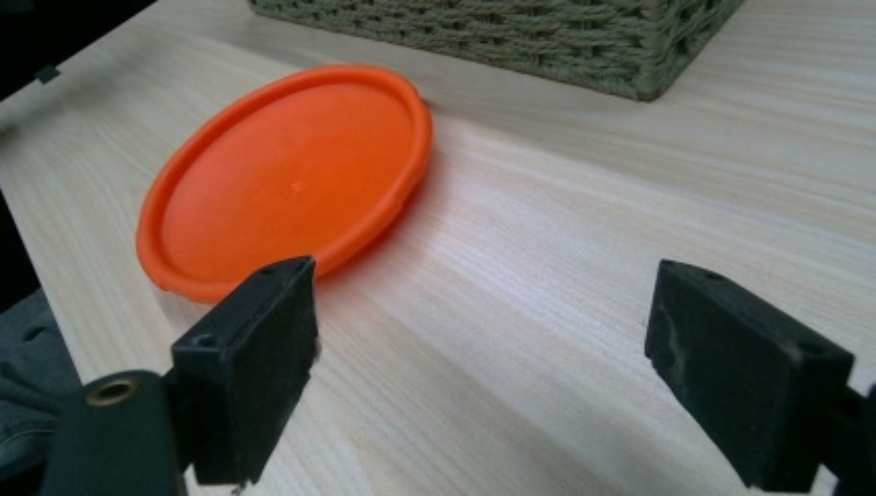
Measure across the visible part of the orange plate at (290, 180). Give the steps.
True span ≈ 14.4 cm
Opposite edges: (145, 269), (423, 102)
Span in the image = √((423 - 145)² + (269 - 102)²) = 324 px
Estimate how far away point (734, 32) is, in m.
0.200
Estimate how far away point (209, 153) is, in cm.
24.8
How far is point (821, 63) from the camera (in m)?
0.174
